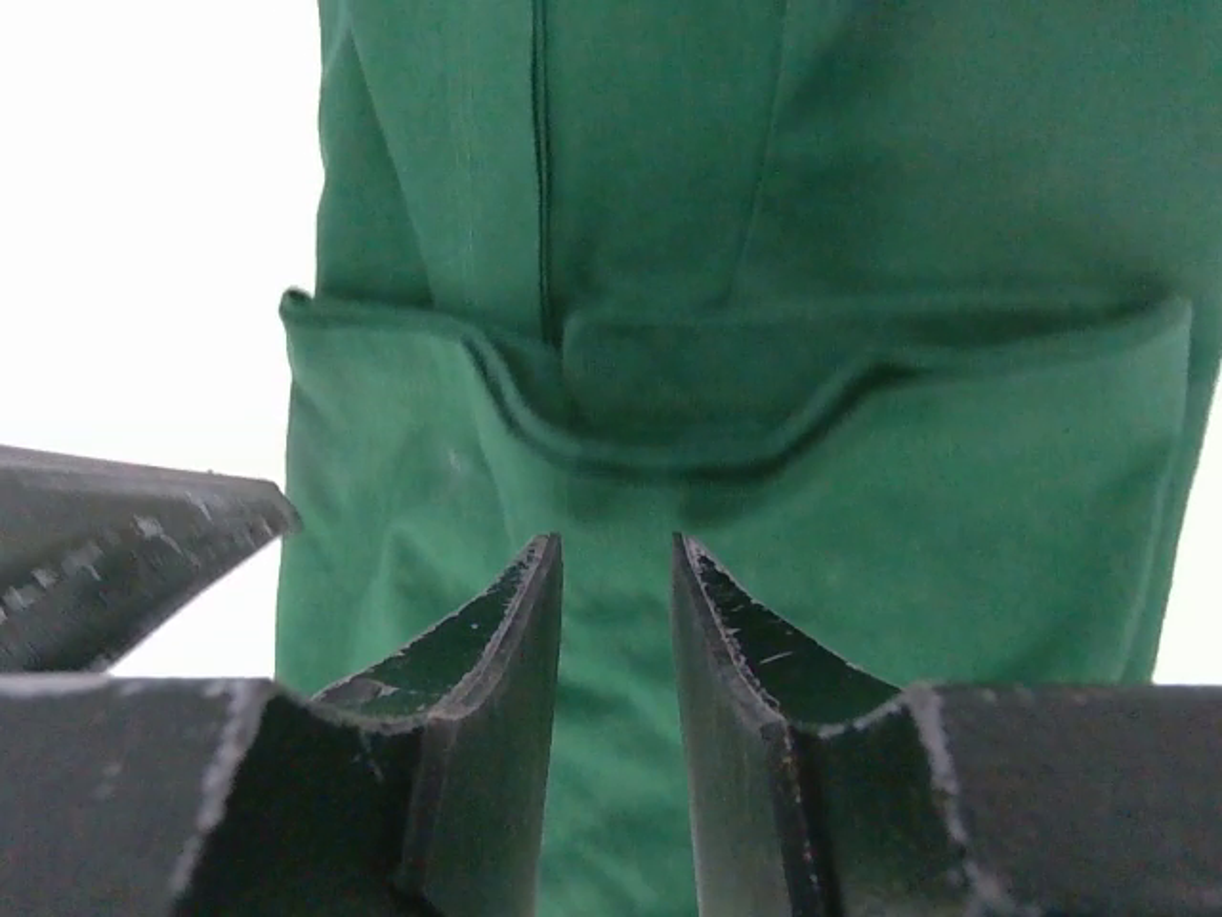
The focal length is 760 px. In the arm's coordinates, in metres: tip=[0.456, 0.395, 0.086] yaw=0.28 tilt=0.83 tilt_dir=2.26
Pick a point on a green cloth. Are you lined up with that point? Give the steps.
Green cloth: at (837, 287)
Going straight down, the gripper lands at: (694, 490)
Gap right in the picture ≈ 0.031 m
Gap up in the picture ≈ 0.049 m
Picture right, in the arm's axes = (cos(yaw), sin(yaw)) = (cos(0.28), sin(0.28)) = (0.961, 0.276)
Picture up, in the arm's axes = (-sin(yaw), cos(yaw)) = (-0.276, 0.961)
Move = gap right × picture right + gap up × picture up = 0.031 × (0.961, 0.276) + 0.049 × (-0.276, 0.961) = (0.016, 0.056) m
Goal = tip + move = (0.456, 0.395) + (0.016, 0.056) = (0.472, 0.451) m
Length of the move = √(0.016² + 0.056²) = 0.058 m
Lined up (within 0.02 m)? 0.058 ≥ 0.02, so no
